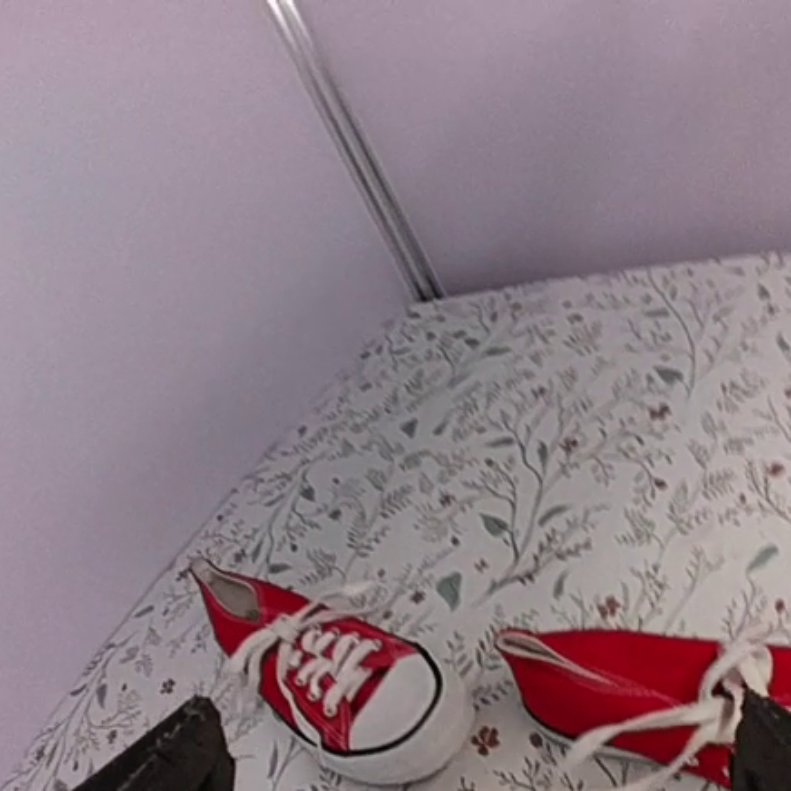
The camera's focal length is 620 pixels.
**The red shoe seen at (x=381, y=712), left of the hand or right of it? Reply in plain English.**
left

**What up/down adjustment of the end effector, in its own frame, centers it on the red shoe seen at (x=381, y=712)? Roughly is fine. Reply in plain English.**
Shift 0.17 meters down.

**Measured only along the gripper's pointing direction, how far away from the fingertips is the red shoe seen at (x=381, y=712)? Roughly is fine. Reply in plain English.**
The red shoe seen at (x=381, y=712): 0.14 meters.

